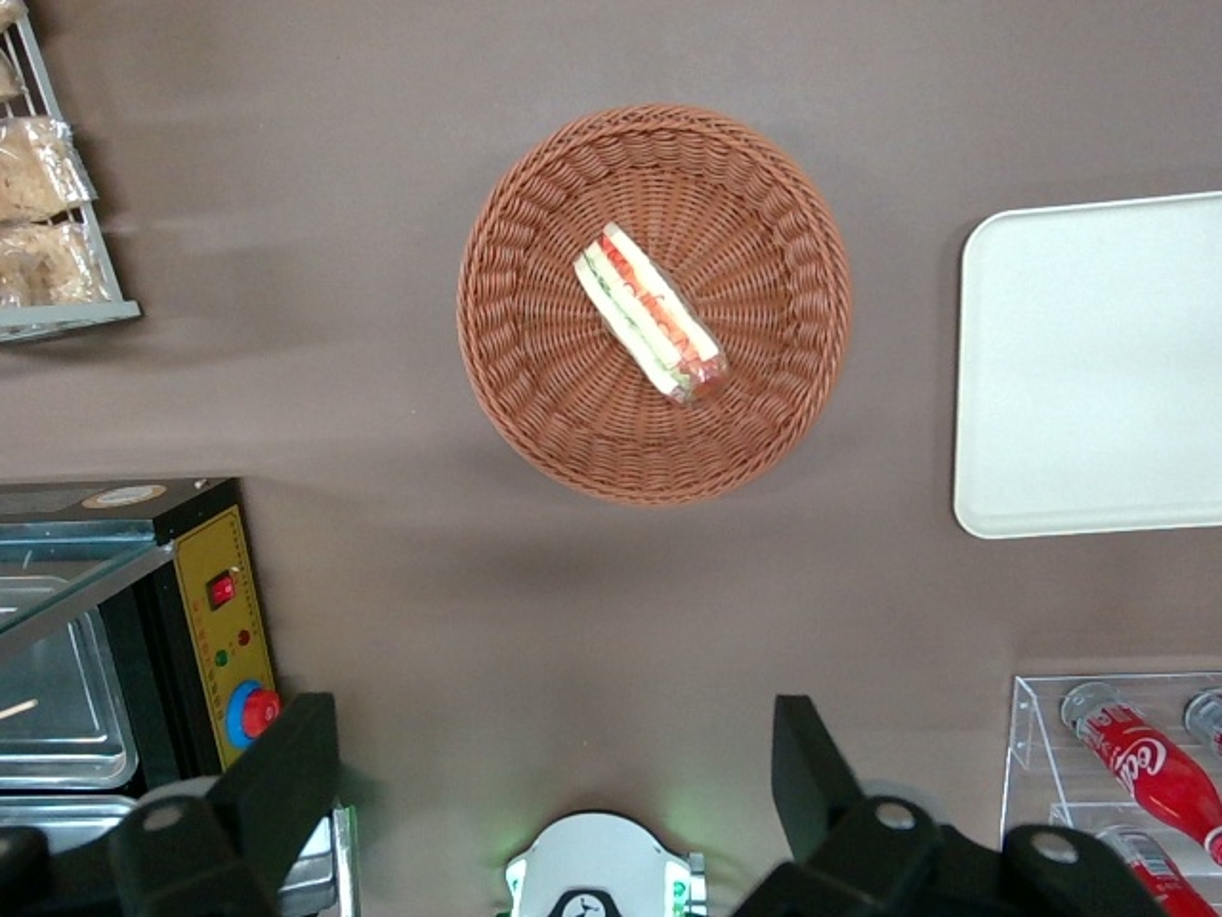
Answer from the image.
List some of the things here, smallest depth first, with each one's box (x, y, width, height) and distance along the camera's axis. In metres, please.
- wrapped sandwich: [575, 224, 152, 179], 0.493 m
- red soda bottle: [1062, 682, 160, 182], 0.549 m
- gray metal rack: [0, 15, 141, 329], 0.564 m
- brown wicker basket: [458, 105, 392, 399], 0.569 m
- bagged bread: [0, 222, 109, 86], 0.586 m
- white rectangular tray: [955, 193, 267, 346], 0.592 m
- clear plastic bin: [0, 577, 137, 214], 0.628 m
- metal tray: [0, 795, 136, 59], 0.628 m
- clear plastic bin: [1001, 672, 221, 241], 0.694 m

